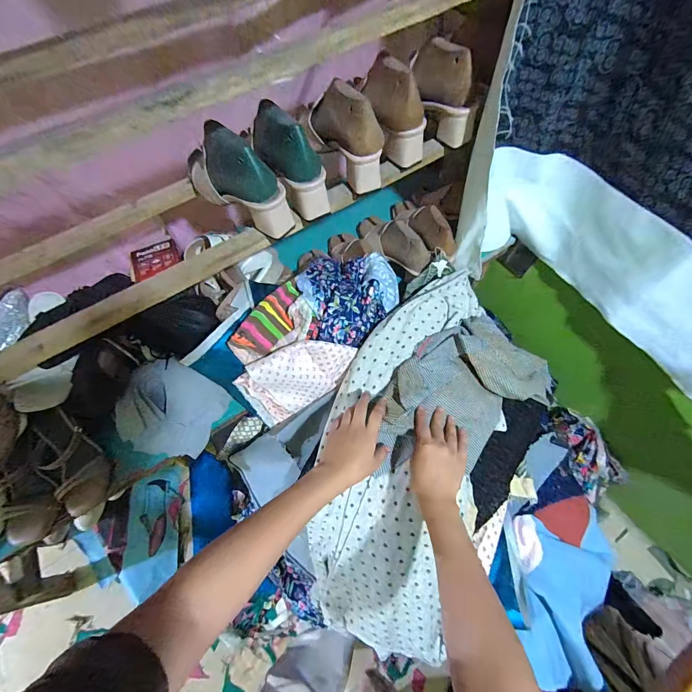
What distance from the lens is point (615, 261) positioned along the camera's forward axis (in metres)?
0.661

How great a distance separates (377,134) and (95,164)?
20.52 inches

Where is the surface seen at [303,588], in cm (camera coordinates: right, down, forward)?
(-10.0, 57.5, 77.0)

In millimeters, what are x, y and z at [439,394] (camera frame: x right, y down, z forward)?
(157, 82, 545)

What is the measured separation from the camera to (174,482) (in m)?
1.132

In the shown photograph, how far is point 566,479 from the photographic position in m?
0.618

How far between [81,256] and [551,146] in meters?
0.950

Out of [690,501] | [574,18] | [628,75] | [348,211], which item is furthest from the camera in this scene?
[690,501]

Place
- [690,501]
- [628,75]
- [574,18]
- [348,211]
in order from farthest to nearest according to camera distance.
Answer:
[690,501] > [348,211] > [628,75] > [574,18]

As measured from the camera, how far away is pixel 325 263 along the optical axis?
624 millimetres

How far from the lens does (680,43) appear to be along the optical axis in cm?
43.6

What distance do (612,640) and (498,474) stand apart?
0.844 m

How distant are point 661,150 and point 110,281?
1018 mm

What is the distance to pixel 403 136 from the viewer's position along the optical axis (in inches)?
19.70

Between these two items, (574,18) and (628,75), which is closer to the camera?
(574,18)

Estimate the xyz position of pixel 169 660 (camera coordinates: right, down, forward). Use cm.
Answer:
(-14.0, 24.9, 25.7)

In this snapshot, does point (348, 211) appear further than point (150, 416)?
Yes

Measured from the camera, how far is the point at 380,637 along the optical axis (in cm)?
55.0

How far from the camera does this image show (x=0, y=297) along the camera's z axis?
589 mm

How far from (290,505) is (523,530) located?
41.3 centimetres

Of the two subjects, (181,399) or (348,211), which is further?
(348,211)

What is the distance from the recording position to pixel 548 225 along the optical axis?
0.743 meters

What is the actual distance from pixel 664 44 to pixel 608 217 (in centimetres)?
25.7
